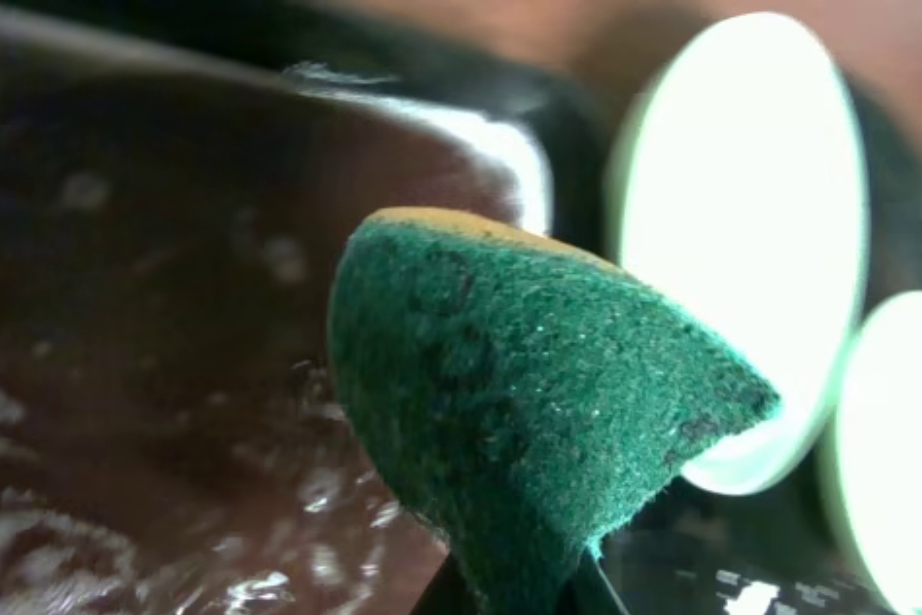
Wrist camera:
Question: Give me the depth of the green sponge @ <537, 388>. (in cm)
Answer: 7.7 cm

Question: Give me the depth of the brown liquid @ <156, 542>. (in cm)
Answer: 15.9 cm

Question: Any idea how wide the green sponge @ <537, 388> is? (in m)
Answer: 0.053 m

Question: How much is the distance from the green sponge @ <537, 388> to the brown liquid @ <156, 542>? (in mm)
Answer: 132 mm

